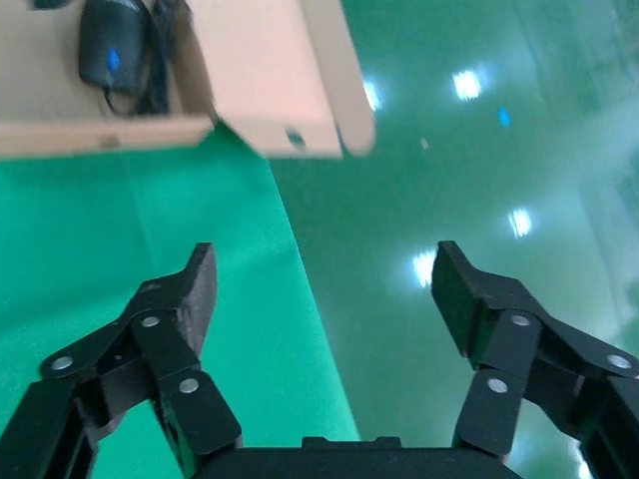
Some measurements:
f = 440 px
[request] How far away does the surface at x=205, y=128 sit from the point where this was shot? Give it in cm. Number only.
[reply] 41.8
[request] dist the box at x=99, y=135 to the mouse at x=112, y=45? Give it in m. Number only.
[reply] 0.091
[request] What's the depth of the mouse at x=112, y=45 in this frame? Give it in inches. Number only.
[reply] 15.0
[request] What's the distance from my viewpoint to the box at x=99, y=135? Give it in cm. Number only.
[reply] 35.6
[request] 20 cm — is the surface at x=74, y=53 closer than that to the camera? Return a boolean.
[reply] False
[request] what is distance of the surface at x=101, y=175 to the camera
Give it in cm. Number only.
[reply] 37.8
